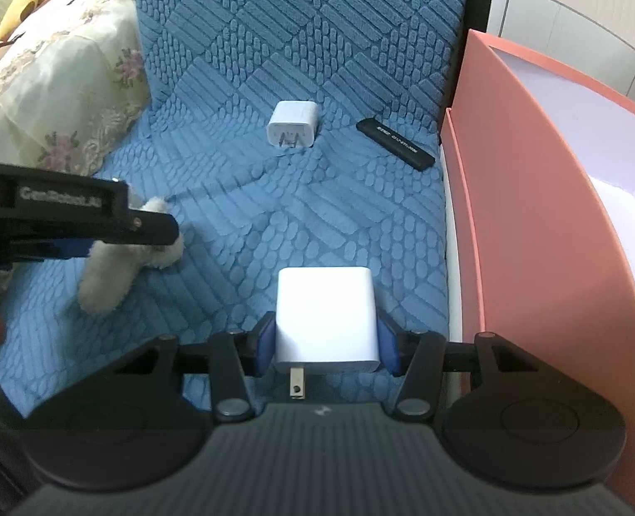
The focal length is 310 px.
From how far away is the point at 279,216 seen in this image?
219 millimetres

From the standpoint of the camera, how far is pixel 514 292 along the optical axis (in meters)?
0.113

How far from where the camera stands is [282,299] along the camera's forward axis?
13.2 cm

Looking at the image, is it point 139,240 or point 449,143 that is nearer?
point 139,240

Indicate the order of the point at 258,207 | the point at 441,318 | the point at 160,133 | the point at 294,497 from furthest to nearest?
the point at 160,133
the point at 258,207
the point at 441,318
the point at 294,497

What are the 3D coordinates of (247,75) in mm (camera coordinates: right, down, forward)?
(-77, -194, 280)

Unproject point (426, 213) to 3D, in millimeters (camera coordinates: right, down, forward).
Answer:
(82, -33, 219)

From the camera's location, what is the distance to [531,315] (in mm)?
96

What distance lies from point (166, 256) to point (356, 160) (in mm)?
175

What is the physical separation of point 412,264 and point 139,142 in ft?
0.979

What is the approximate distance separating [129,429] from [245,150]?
0.864 feet

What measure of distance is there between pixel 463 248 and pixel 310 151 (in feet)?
0.512

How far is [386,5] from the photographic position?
0.653 feet

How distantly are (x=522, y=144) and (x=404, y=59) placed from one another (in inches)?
7.17

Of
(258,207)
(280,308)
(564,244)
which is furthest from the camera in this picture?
(258,207)

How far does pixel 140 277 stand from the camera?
19.0cm

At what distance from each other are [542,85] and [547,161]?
20.1 cm

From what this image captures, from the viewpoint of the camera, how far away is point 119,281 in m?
0.166

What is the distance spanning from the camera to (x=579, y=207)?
0.072 meters

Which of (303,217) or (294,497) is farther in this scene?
(303,217)

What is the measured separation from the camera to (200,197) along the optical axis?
233mm

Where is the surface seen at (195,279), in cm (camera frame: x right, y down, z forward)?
(-8.1, 1.5, 19.1)

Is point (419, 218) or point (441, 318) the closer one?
point (441, 318)
